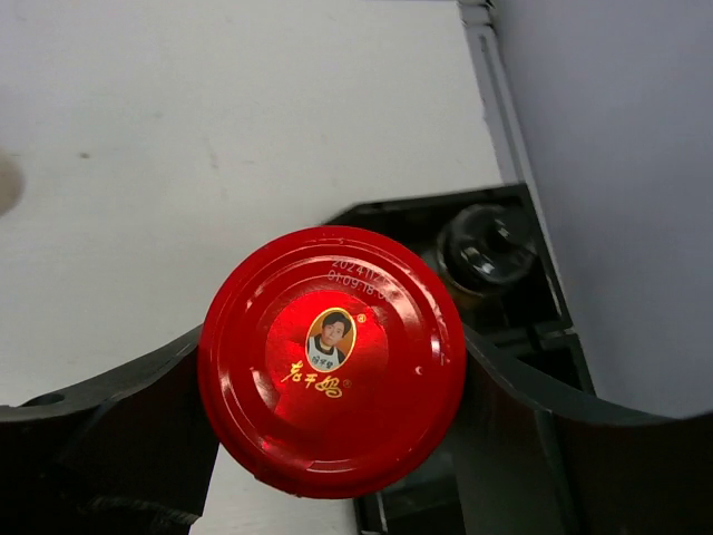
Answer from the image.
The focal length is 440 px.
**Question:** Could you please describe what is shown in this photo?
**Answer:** A container with a shiny red round lid is seen from above, held between two dark gripper fingers. The lid has a small oval portrait, gold Chinese characters and a printed date code. Behind it are a whitish surface, a black compartmented holder with a dark-topped bottle or jar in it, and a plain grey area on the right.

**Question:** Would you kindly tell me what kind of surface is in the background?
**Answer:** It is a plain whitish surface with a few small marks on it.

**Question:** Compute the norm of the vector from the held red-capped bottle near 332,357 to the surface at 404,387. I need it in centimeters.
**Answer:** 1.8 centimetres

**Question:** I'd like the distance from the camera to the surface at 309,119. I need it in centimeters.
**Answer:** 41.7 centimetres

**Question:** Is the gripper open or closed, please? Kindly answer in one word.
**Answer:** Closed

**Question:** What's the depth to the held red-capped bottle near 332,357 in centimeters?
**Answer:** 10.3 centimetres

